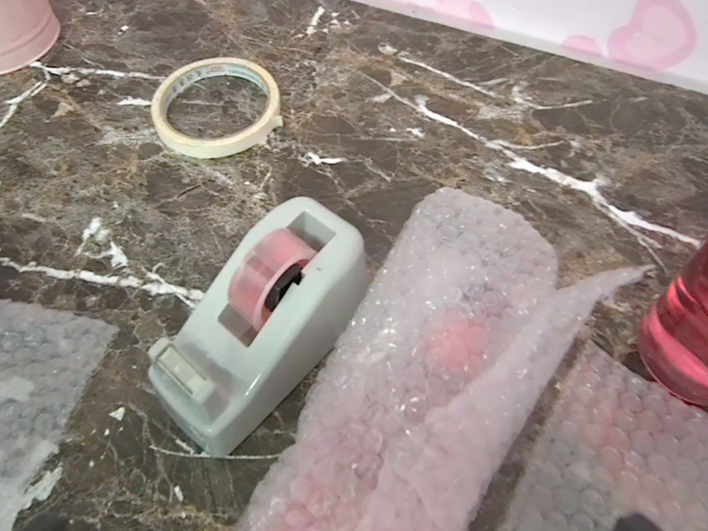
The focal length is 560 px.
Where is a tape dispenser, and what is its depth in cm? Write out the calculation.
Position in the image: (276, 310)
Edges: (177, 423), (347, 222)
Size in pixels = sqrt((347 - 177)^2 + (423 - 222)^2) = 263 px
Real size: about 11.8 cm
Depth = focal length * real size / size in pixels = 560 * 11.8 / 263 = 25.1 cm
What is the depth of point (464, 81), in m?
0.42
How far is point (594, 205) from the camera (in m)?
0.35
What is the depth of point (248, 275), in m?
0.26
